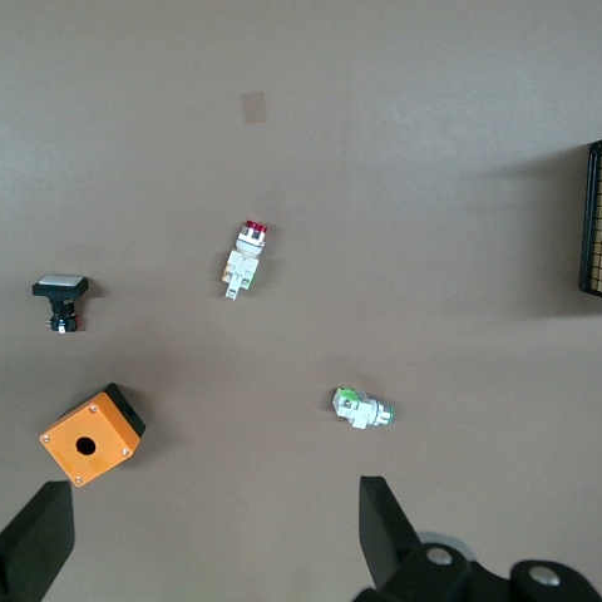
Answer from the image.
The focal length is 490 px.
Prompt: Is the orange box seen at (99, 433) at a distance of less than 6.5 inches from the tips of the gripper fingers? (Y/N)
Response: N

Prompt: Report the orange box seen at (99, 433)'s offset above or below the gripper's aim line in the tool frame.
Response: down 4.0 inches

